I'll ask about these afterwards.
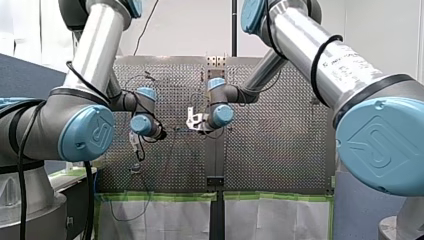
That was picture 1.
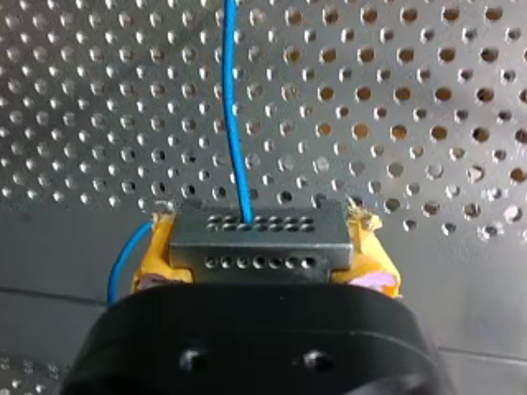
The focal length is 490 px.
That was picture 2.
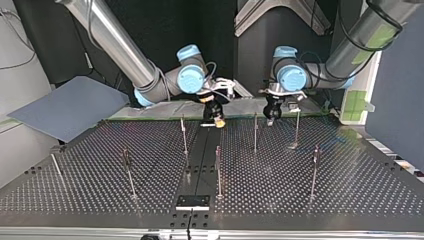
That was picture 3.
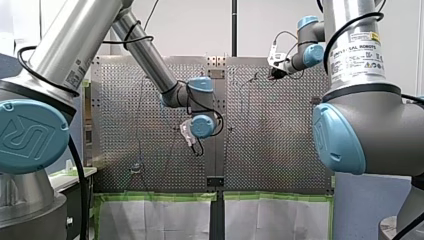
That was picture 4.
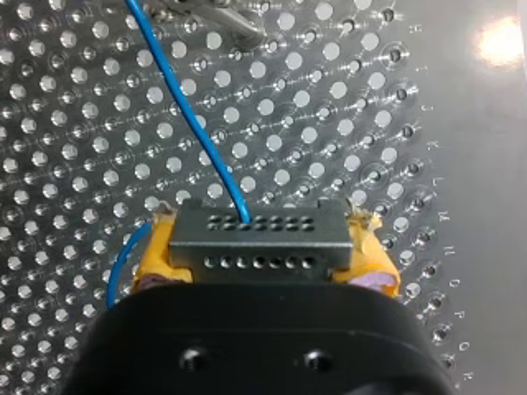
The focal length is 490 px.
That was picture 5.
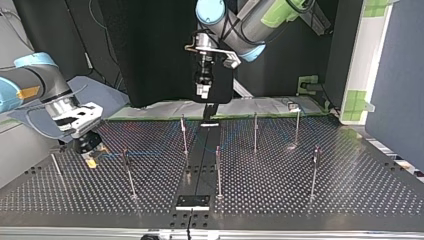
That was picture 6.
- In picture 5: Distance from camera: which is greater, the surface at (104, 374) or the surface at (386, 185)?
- The surface at (386, 185) is further.
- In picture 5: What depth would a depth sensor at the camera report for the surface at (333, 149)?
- Looks like 0.275 meters.
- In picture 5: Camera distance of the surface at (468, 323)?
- About 0.289 meters.
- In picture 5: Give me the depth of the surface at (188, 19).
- It's roughly 0.268 meters from the lens.
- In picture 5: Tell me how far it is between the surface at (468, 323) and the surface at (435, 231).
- That's roughly 0.060 meters.
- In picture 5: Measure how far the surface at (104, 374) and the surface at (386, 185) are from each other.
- Just about 0.224 meters.
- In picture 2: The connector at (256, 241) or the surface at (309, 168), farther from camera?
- The surface at (309, 168) lies farther out.
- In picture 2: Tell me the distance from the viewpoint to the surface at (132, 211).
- About 0.309 meters.
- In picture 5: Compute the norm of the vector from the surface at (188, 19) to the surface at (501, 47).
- Close to 0.163 meters.
